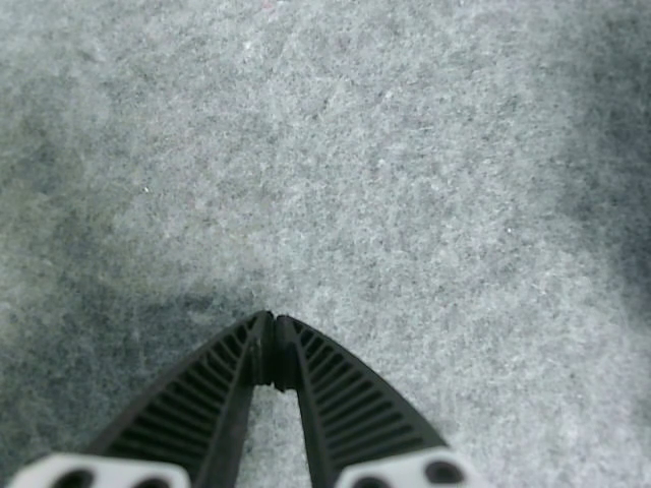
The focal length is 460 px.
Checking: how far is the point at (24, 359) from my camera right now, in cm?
14.2 cm

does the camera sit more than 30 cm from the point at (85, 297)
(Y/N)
N

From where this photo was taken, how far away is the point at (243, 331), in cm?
12.0 cm

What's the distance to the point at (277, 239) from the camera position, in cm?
14.7 cm

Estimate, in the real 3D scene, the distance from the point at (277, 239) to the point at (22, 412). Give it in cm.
9.2 cm

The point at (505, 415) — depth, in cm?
13.6 cm

